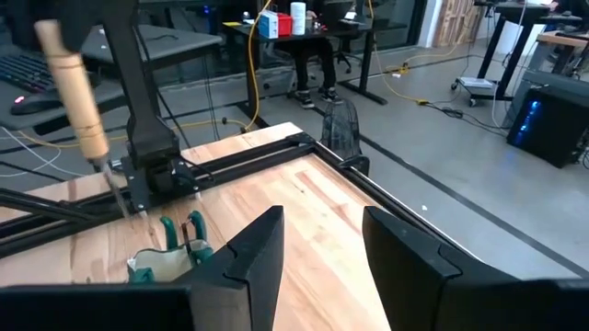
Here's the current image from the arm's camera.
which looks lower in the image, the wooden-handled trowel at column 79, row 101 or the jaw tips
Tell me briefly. In the image, the jaw tips appear lower than the wooden-handled trowel at column 79, row 101.
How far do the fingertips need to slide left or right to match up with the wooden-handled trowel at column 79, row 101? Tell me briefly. Estimate: 16.6 centimetres to the left.
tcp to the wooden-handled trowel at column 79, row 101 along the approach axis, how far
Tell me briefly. Around 11.3 centimetres forward.
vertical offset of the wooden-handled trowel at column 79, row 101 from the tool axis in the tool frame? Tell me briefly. Shift 2.6 centimetres up to line up.
